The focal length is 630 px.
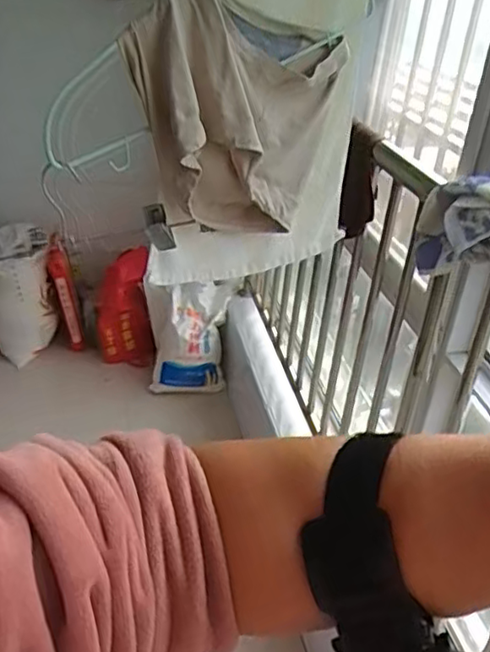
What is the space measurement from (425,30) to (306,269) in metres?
0.745

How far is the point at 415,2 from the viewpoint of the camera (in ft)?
5.130

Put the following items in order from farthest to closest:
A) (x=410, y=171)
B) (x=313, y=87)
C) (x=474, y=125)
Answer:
1. (x=410, y=171)
2. (x=474, y=125)
3. (x=313, y=87)

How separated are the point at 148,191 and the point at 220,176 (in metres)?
0.090

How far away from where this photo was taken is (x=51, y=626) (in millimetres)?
212

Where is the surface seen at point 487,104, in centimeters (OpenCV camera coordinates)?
(40.3, -36.9, 103.7)

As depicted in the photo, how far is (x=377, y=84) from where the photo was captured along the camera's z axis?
1.651 m

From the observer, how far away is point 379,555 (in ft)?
0.788

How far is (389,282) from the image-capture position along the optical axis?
55.59 inches

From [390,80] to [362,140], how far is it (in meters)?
0.488

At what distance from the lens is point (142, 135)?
0.690 metres

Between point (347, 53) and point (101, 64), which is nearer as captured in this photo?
point (101, 64)

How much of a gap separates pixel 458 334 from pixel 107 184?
0.757 meters

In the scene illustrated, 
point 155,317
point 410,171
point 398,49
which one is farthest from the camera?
point 155,317

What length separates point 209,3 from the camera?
62.0 cm

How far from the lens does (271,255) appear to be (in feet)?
2.959

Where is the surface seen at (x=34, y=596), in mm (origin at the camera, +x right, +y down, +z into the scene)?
(-68, 87, 206)

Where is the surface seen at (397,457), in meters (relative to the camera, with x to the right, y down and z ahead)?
(0.061, 0.053, 0.252)

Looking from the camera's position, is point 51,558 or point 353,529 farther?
point 353,529

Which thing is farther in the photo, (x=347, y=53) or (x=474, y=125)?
(x=474, y=125)

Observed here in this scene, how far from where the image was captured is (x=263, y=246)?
2.900 ft

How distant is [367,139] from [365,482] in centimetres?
116.8

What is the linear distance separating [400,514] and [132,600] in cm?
10.5
